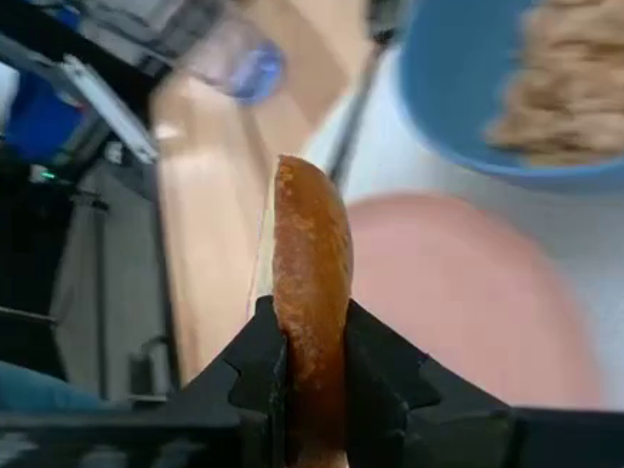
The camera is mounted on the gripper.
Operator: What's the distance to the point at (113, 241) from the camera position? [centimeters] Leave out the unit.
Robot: 212.3
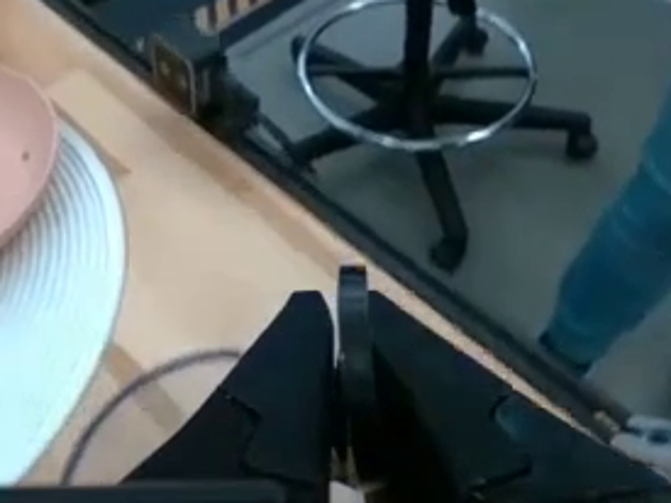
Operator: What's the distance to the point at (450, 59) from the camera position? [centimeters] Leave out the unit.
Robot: 169.9
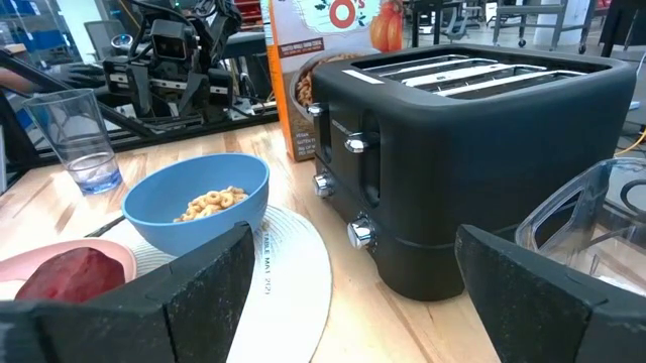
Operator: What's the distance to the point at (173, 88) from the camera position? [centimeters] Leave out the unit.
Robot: 52.3
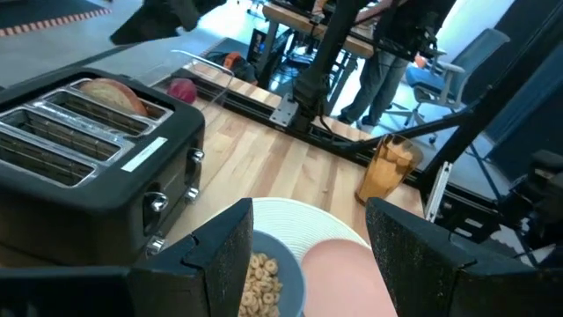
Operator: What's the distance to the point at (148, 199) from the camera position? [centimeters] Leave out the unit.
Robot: 32.6
